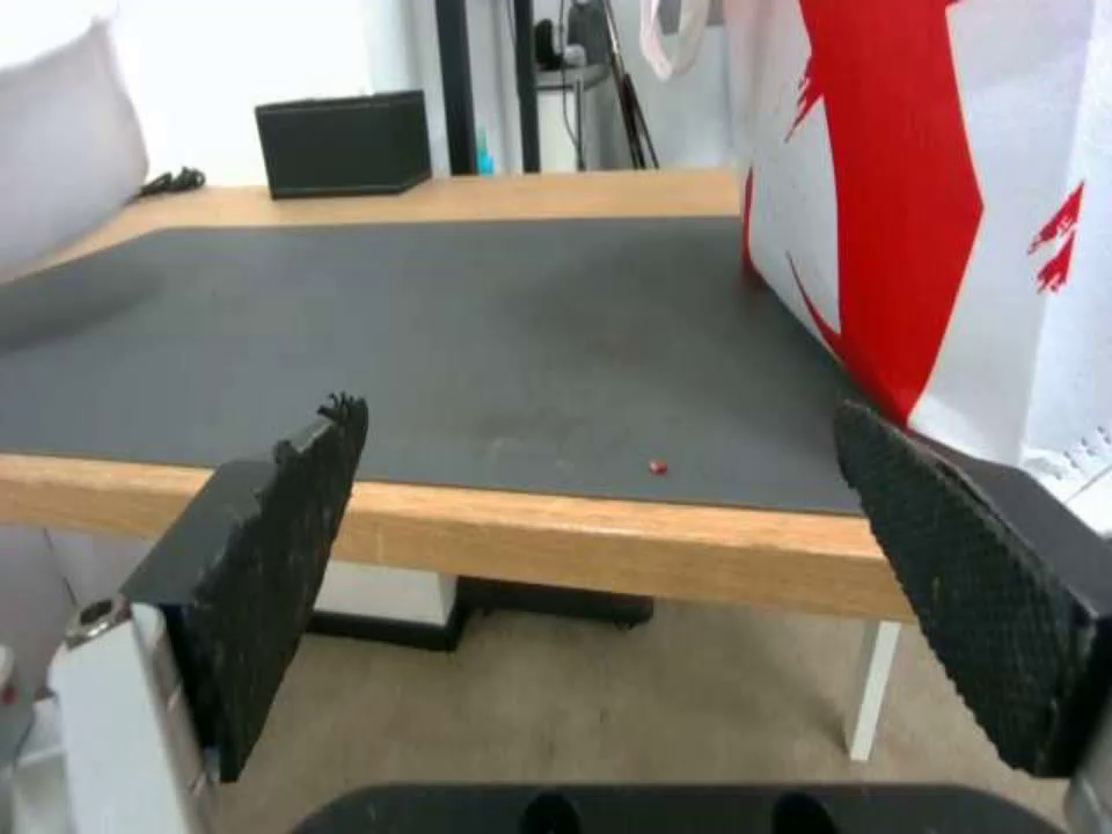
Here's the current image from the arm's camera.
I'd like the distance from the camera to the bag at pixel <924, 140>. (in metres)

It's 0.192 m away.

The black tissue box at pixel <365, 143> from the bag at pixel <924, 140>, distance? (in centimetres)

Estimated: 72.3 cm.

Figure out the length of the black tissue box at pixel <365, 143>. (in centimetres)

Approximately 22.8 cm.

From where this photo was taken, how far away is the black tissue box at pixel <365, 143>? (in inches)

About 30.1 in from the camera.

